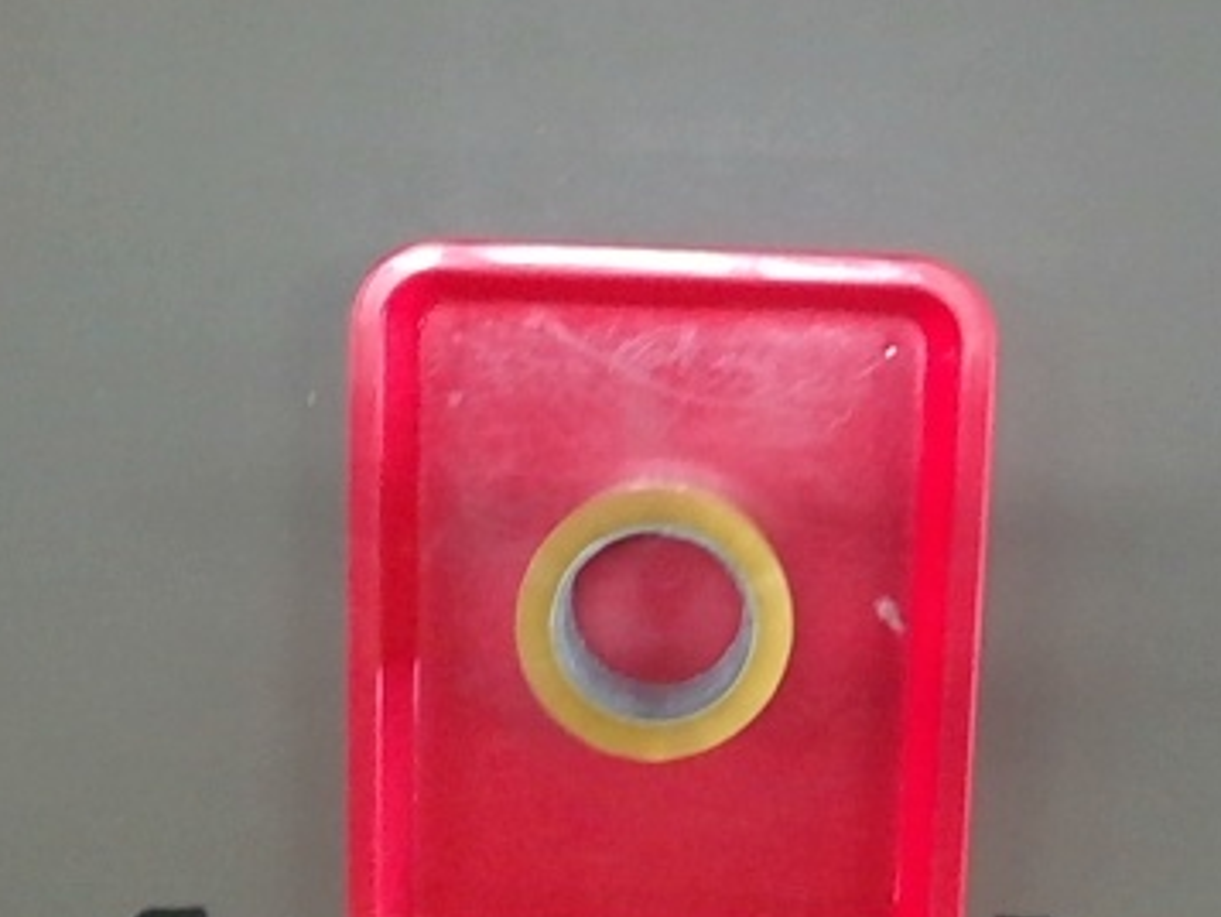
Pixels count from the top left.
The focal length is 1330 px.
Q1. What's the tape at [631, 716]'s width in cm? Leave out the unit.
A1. 11.1

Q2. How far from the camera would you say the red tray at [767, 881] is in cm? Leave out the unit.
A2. 59.5

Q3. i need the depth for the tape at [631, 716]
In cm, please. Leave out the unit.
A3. 54.4

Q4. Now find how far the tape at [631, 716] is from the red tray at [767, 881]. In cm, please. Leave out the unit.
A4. 11.4

